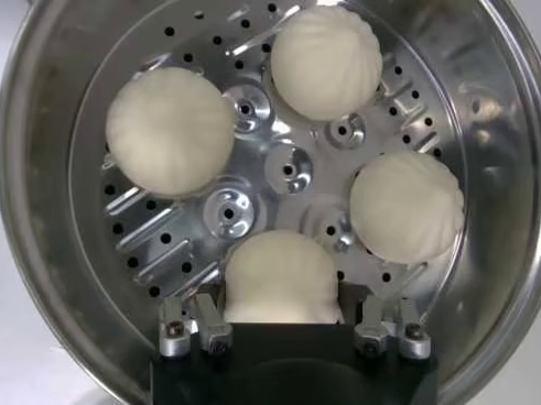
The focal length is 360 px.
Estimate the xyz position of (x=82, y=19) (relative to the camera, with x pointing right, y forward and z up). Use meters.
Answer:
(-0.100, 0.189, 0.097)

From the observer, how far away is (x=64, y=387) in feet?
1.100

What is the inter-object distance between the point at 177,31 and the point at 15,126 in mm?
133

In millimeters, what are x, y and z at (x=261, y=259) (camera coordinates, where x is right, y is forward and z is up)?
(-6, 232, -36)

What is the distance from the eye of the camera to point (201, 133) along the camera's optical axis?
21.0cm

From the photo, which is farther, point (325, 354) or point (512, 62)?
point (512, 62)

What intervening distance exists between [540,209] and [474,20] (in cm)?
12.0

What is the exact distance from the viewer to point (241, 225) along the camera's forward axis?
0.244m

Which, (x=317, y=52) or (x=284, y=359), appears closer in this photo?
(x=284, y=359)

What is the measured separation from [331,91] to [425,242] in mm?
111

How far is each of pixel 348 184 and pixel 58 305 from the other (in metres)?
0.192

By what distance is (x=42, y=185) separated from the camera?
183 mm

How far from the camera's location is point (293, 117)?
25.9 cm

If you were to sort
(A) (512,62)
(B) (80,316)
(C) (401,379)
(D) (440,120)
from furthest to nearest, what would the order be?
(D) (440,120) → (A) (512,62) → (B) (80,316) → (C) (401,379)

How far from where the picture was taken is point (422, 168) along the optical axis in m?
0.224

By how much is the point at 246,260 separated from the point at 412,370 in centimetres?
11.9

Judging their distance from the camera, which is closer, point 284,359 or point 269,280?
point 284,359

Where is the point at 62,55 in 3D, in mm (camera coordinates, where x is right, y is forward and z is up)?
(-109, 186, 77)

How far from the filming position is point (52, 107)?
0.191 metres

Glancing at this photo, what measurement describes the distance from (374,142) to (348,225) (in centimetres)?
6.5

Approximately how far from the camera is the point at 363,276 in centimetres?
25.7

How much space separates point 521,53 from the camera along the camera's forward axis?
0.210m

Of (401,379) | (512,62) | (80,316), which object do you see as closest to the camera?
(401,379)
